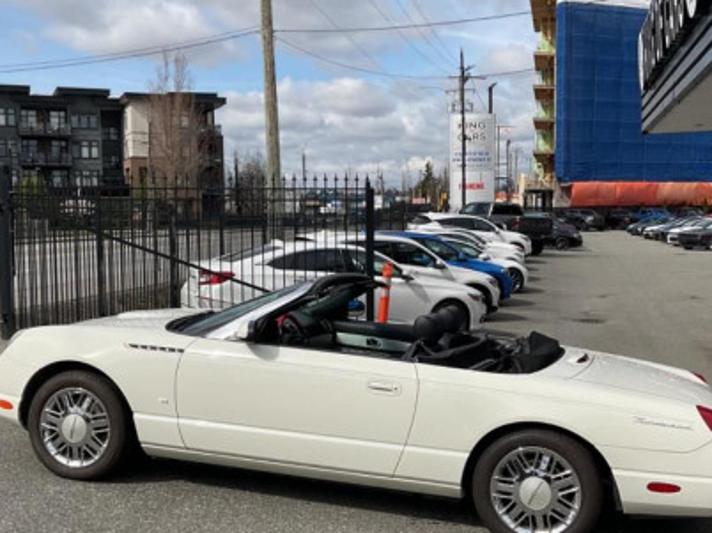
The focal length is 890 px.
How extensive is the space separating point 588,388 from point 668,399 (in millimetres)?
421

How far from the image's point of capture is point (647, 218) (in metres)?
60.7

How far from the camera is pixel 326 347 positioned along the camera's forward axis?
5313 millimetres

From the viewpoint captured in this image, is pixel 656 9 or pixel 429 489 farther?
pixel 656 9

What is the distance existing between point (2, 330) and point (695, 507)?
30.8ft

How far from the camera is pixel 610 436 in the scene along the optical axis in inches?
176

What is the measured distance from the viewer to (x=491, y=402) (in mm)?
4640

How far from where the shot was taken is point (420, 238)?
17.9 meters

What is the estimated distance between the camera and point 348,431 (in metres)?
4.88

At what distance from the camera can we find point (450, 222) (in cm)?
2855

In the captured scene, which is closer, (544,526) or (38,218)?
(544,526)

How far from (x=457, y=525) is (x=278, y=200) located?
8661mm

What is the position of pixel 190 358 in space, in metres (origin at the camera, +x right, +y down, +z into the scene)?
(-0.96, 0.54, 5.28)

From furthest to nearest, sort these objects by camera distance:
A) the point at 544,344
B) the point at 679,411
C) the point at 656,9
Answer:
the point at 656,9
the point at 544,344
the point at 679,411

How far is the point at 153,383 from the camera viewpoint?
17.5 ft

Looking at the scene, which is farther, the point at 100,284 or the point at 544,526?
the point at 100,284

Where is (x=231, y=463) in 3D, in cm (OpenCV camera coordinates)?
(-72, 115, 523)

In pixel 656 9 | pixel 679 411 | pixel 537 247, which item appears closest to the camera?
pixel 679 411

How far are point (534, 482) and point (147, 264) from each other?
949 centimetres

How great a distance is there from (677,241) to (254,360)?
126 ft

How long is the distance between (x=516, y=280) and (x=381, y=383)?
15419mm

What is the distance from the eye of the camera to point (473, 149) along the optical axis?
169ft

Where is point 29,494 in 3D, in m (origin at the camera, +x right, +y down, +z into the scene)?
(-1.93, 1.36, 5.40)
